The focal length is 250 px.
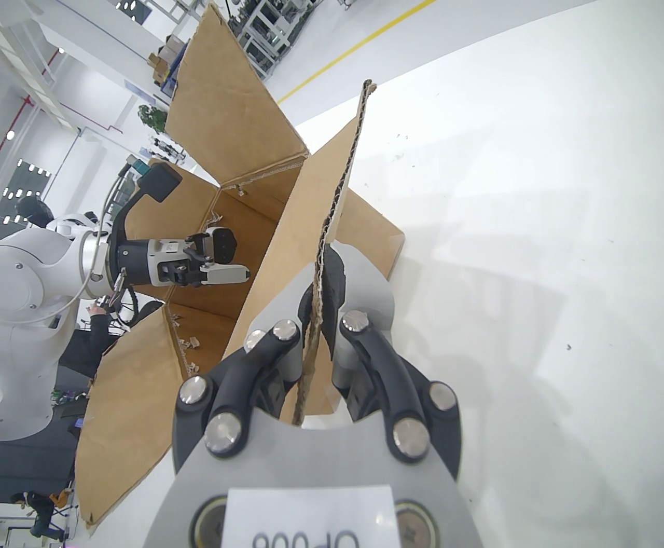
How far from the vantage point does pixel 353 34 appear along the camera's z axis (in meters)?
2.289

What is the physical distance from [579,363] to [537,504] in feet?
0.326

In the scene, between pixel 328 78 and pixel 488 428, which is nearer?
pixel 488 428

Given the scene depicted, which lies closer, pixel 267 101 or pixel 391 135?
pixel 267 101

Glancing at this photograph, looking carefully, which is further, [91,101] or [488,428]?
[91,101]

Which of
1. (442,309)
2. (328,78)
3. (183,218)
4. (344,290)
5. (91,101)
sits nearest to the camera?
(344,290)

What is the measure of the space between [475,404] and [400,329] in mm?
96

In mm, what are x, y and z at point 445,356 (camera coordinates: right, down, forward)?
(114, 84, 227)

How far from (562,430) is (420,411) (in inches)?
7.17

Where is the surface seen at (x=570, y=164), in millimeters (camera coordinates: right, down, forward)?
(220, -90, 201)

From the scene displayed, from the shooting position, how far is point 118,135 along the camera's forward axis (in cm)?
555.1

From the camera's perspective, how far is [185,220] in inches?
15.70

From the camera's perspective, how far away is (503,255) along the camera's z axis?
0.220 m

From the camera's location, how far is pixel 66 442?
3.357 metres

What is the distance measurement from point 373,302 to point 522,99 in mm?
324

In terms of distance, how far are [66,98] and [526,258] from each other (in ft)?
26.868

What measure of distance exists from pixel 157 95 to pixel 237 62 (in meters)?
6.458

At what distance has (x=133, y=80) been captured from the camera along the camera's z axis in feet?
14.565

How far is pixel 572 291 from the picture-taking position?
175 millimetres

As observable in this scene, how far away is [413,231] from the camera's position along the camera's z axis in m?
0.301

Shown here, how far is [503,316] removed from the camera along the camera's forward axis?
20.4 centimetres

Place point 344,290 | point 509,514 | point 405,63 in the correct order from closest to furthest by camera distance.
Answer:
point 344,290, point 509,514, point 405,63

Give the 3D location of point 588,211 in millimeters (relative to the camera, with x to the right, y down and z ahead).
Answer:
(214, -44, 182)
